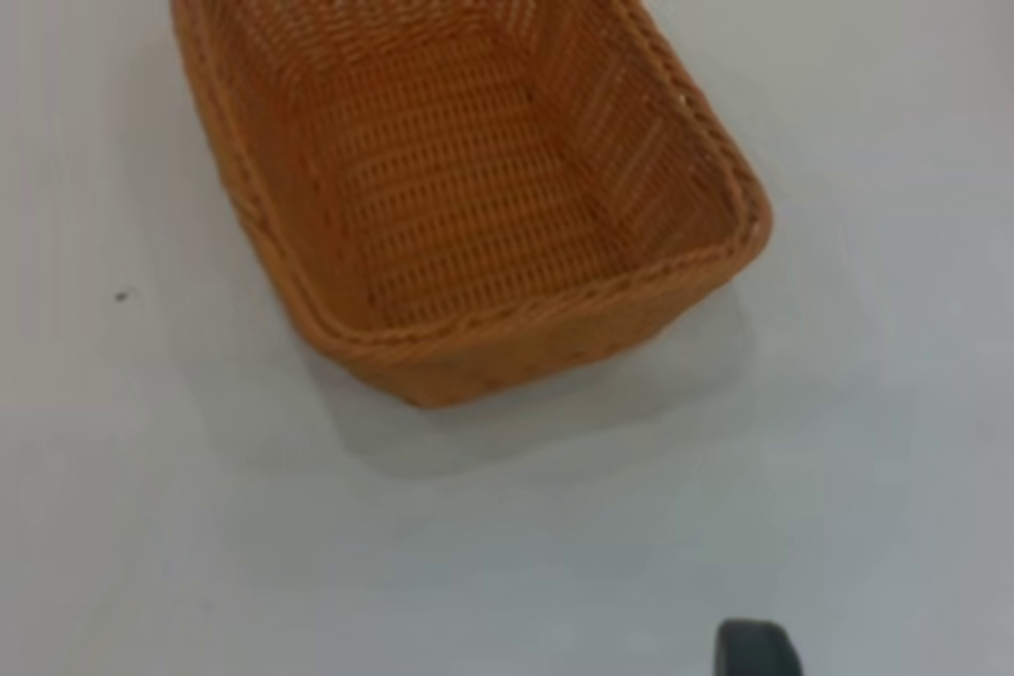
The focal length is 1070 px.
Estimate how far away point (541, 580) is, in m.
0.45
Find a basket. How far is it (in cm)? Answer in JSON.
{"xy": [490, 192], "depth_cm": 54.2}
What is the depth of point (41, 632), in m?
0.43
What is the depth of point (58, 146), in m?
0.56
